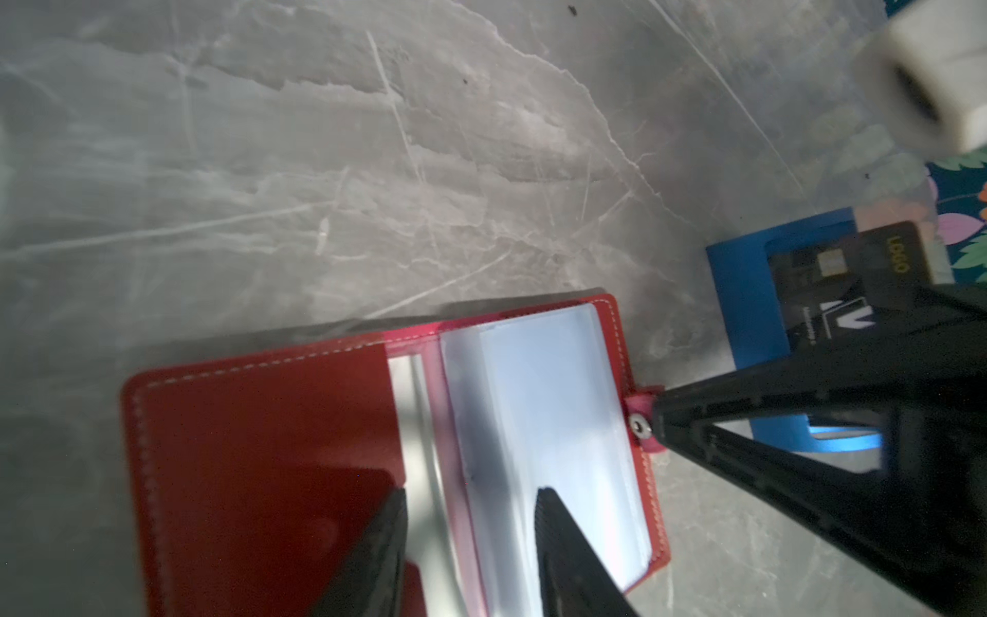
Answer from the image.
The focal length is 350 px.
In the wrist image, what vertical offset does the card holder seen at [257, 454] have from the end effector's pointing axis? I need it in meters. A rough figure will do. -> up 0.02 metres
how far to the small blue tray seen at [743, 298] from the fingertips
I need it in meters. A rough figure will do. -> approximately 0.17 metres
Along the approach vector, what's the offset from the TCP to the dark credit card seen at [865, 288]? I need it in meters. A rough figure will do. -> approximately 0.08 metres
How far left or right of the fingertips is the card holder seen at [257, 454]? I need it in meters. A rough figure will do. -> left 0.05 metres
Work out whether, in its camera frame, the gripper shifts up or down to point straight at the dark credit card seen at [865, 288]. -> up
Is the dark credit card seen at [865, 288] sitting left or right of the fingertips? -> right
